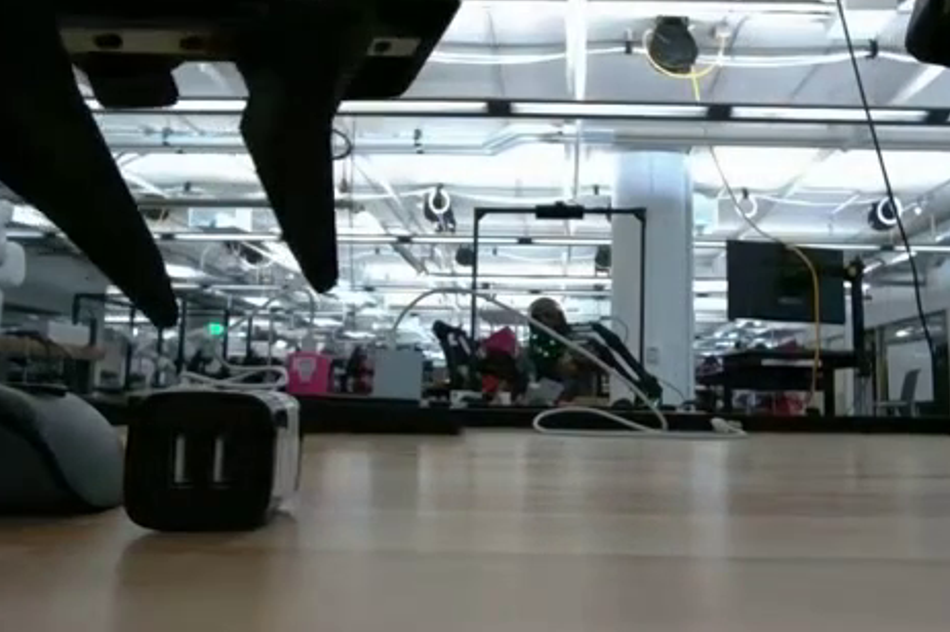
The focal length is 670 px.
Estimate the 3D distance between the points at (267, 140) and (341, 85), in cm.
3.2
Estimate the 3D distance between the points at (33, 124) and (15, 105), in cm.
0.5
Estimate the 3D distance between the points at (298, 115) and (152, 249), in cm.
5.6
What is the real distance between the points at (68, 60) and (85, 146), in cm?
5.2
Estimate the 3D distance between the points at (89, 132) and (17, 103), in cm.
1.4
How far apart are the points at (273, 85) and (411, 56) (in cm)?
6.2
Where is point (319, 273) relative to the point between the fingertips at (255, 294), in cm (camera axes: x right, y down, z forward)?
1.2, -0.7, 1.4
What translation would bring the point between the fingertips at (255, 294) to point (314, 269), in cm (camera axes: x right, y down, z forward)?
1.1, -0.8, 1.5
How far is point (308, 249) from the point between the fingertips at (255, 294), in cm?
2.2
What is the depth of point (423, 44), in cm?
23.4
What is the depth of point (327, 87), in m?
0.195
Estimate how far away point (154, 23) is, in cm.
18.4
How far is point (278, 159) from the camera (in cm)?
20.1
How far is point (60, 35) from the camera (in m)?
0.170
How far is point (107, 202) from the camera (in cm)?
15.7
